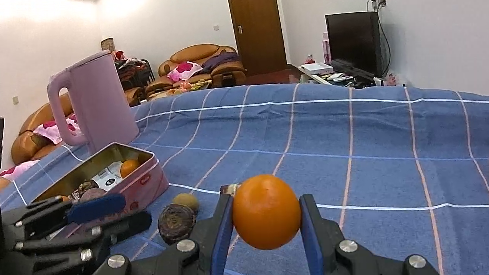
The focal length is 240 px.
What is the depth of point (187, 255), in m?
0.07
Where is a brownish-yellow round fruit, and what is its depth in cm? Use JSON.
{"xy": [128, 166], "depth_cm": 30.3}
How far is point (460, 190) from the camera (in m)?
0.18
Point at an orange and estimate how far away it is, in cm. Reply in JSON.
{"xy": [266, 207], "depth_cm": 10.5}
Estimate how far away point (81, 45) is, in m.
2.91
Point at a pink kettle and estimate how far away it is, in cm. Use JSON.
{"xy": [104, 117], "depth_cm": 42.1}
